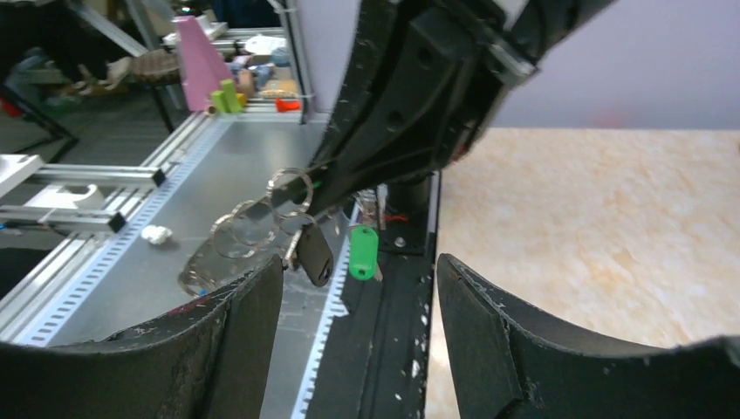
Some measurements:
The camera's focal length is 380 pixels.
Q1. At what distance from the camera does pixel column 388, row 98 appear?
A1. about 0.154 m

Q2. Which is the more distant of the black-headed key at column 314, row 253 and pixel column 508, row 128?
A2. pixel column 508, row 128

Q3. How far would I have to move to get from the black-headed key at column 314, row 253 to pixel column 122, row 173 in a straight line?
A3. about 0.662 m

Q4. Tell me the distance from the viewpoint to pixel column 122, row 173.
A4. about 0.699 m

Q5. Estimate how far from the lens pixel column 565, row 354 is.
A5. about 0.058 m

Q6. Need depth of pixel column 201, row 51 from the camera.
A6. about 0.834 m

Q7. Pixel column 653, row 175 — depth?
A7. about 0.598 m

